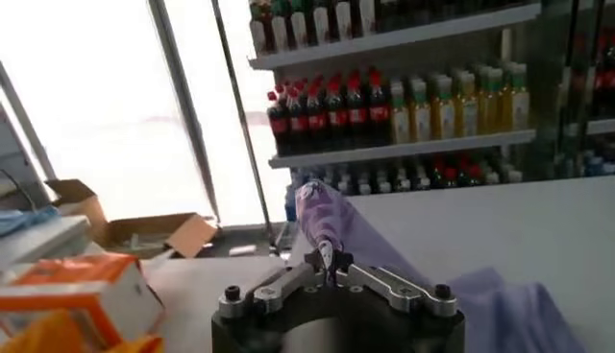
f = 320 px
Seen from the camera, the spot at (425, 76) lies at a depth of 43.5 in.
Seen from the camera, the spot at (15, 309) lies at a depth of 12.6 in.
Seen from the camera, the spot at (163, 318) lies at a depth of 15.6 in.
